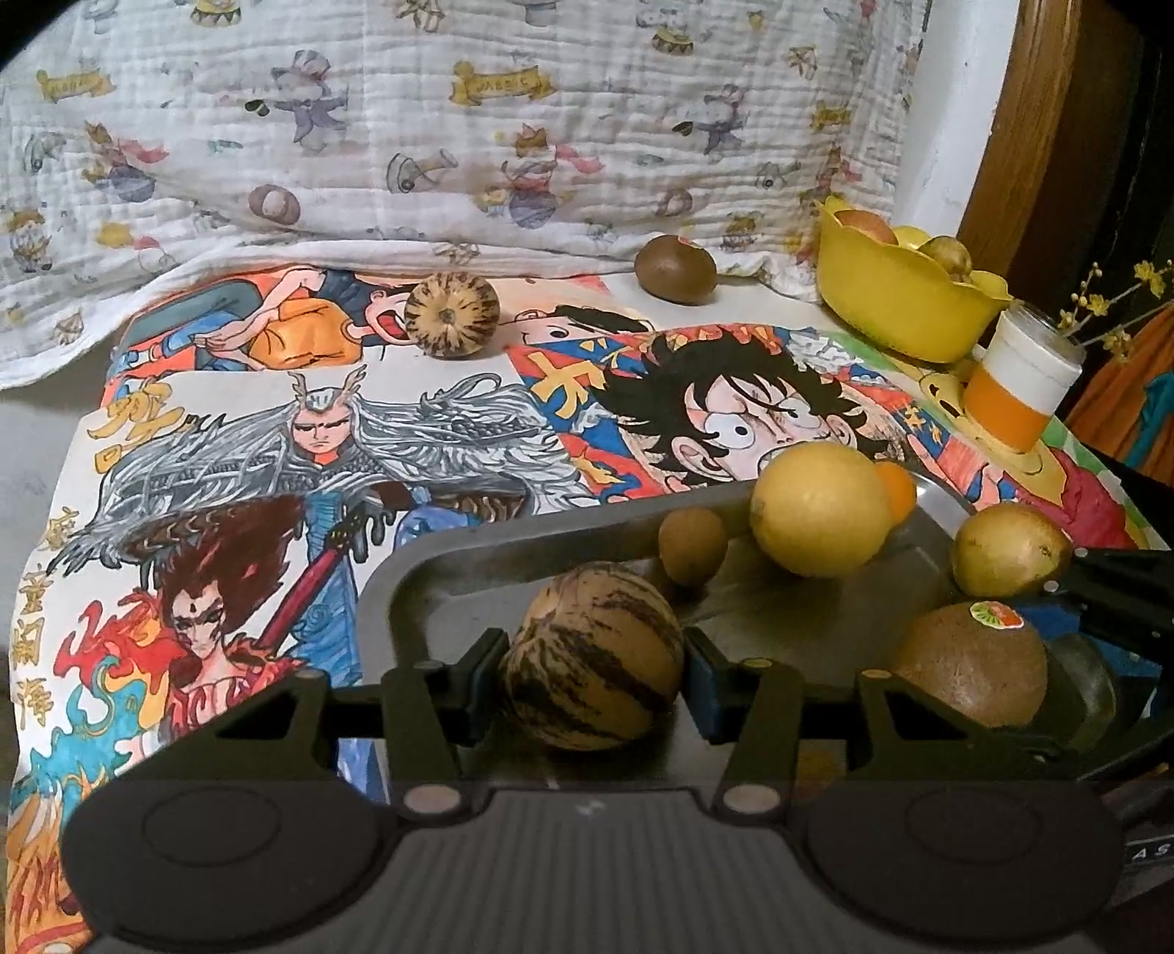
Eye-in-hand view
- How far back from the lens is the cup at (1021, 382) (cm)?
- 31.1cm
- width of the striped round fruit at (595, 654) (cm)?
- 4.2cm
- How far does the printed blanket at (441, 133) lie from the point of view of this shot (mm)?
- 277mm
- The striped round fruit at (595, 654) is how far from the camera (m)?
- 0.121m
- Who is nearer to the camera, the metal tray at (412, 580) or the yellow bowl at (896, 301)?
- the metal tray
